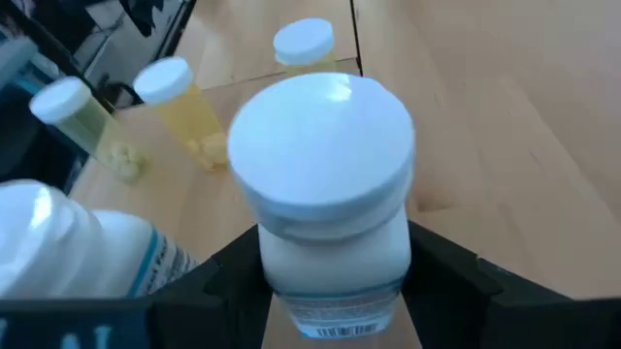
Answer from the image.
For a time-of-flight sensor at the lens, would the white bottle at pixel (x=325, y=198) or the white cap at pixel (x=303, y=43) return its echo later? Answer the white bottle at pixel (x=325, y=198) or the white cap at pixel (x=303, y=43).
the white cap
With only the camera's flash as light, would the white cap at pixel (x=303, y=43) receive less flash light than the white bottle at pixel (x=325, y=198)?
yes
